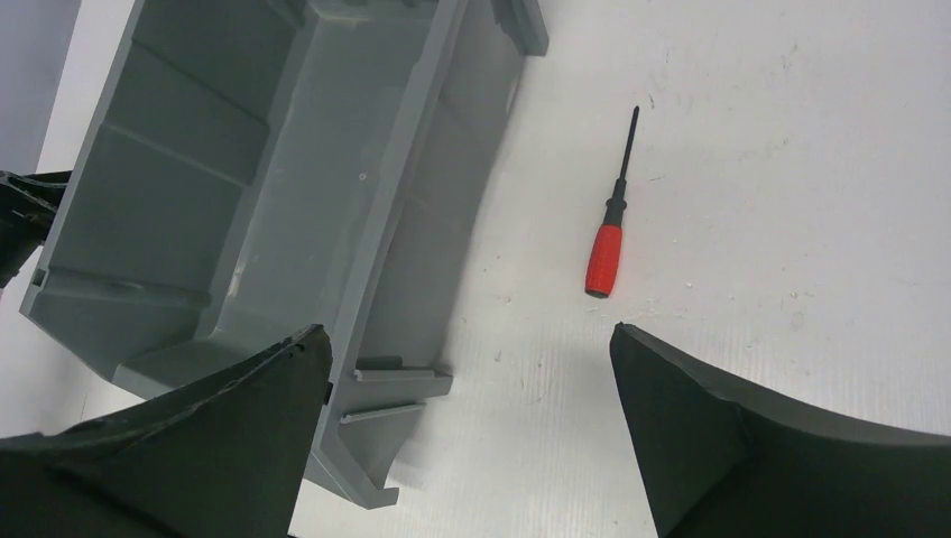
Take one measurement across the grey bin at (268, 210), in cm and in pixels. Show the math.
Physical size ≈ 30.9 cm
Edges: (93, 120), (464, 258)
Apparent size = √((464 - 93)² + (258 - 120)²) = 396 px
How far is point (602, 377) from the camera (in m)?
0.381
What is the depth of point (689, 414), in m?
0.097
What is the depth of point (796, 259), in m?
0.351
